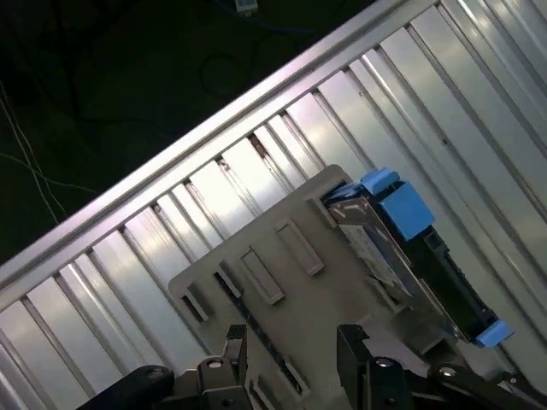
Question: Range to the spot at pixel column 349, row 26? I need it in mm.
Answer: About 345 mm from the camera.

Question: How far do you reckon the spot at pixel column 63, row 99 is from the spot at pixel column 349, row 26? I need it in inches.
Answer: Close to 45.8 in.

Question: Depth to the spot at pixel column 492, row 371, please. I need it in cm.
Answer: Looks like 33.9 cm.

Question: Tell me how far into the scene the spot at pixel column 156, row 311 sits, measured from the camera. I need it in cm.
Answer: It's 33.8 cm away.

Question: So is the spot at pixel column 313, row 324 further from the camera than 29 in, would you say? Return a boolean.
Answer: False

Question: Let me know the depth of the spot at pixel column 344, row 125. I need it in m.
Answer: Maybe 0.345 m.

